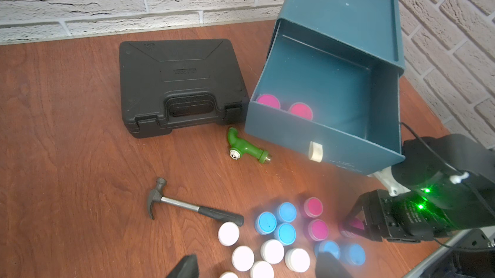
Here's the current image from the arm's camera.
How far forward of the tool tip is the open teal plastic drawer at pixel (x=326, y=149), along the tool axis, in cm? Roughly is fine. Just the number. 15
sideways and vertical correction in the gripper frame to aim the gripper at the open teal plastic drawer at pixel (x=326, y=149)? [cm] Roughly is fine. right 8, then down 2
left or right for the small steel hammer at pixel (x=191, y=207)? left
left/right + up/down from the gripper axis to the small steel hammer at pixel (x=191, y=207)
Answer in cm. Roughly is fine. left 12, then down 16
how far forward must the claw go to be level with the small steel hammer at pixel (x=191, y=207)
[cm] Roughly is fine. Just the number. 21
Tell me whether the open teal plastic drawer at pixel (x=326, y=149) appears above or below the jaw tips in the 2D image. above
